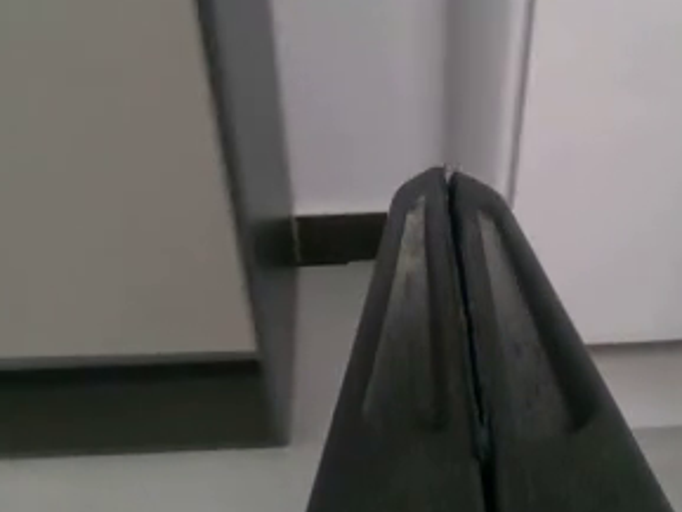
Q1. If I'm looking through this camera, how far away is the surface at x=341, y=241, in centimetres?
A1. Maybe 70.4 centimetres.

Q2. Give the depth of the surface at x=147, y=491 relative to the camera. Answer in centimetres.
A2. 55.3 centimetres.

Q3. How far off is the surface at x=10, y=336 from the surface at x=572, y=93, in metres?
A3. Looks like 0.358 metres.

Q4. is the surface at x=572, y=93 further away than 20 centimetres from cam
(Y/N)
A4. Y

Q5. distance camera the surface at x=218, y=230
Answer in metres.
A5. Roughly 0.426 metres from the viewpoint.

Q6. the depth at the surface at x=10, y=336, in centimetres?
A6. The camera is 48.3 centimetres from the surface at x=10, y=336.

